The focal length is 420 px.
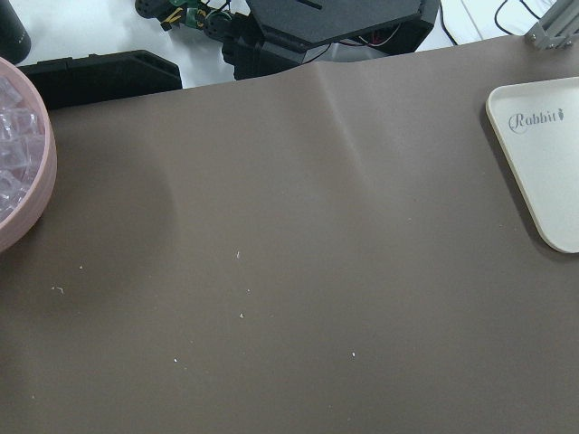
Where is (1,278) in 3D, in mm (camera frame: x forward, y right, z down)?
(378, -260, 54)

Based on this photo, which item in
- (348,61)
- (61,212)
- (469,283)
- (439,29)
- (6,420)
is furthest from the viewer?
(439,29)

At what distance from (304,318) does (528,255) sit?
0.872 ft

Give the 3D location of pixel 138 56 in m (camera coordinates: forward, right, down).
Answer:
(0.427, -0.153, -0.165)

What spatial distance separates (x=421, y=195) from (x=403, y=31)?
0.878 feet

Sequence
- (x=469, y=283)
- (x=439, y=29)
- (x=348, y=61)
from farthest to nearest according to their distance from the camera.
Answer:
(x=439, y=29) > (x=348, y=61) > (x=469, y=283)

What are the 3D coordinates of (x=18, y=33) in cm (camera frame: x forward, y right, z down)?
(54.5, -35.4, -24.4)

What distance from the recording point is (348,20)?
20.33 inches

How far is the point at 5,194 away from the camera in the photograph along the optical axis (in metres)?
0.352

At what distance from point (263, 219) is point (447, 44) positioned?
494mm

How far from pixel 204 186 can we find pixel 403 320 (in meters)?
0.244

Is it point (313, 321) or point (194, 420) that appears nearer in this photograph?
point (194, 420)

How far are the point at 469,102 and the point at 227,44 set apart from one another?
317mm

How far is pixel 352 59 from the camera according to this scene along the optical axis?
25.54 inches

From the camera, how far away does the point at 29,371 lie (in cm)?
35.6

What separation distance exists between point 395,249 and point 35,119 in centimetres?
36.6

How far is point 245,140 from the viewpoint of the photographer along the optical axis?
0.461m

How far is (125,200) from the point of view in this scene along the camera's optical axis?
1.373 ft

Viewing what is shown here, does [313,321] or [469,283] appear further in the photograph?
[469,283]

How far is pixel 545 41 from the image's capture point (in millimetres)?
562

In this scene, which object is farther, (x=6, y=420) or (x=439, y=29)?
(x=439, y=29)

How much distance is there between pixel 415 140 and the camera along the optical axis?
0.496m

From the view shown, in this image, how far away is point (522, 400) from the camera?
1.358ft
